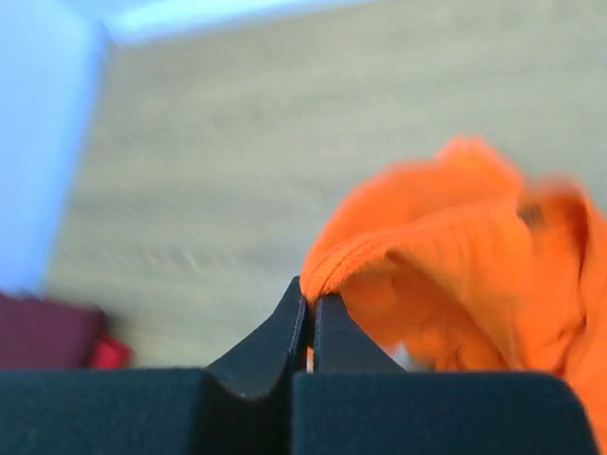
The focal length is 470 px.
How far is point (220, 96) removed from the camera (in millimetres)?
586

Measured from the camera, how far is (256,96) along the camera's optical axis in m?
0.556

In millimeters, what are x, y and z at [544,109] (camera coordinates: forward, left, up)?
(387, -206, 101)

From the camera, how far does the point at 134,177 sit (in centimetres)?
61.9

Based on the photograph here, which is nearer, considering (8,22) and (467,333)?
(467,333)

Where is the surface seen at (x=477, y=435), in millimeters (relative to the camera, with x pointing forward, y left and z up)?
(29, -11, -13)

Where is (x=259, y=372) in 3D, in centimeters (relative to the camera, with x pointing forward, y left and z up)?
(7.7, 0.7, -2.4)

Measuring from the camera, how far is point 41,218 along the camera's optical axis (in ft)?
2.252

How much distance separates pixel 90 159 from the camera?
67.8 cm

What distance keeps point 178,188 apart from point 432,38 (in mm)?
332

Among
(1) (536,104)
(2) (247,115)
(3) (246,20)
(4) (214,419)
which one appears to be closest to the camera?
(4) (214,419)

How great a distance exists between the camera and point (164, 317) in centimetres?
52.6

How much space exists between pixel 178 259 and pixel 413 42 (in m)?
0.345

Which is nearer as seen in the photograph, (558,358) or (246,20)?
(558,358)

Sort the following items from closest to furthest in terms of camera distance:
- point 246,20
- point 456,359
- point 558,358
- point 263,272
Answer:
1. point 558,358
2. point 456,359
3. point 263,272
4. point 246,20

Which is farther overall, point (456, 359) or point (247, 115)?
point (247, 115)

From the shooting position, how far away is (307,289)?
5.15 inches

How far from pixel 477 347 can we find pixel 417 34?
0.321 m

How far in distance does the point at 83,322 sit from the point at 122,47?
1.419ft

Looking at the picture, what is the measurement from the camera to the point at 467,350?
0.319 metres

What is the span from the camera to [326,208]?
18.30 inches

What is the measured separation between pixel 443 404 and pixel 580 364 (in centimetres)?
31.1

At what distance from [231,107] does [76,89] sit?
313 mm
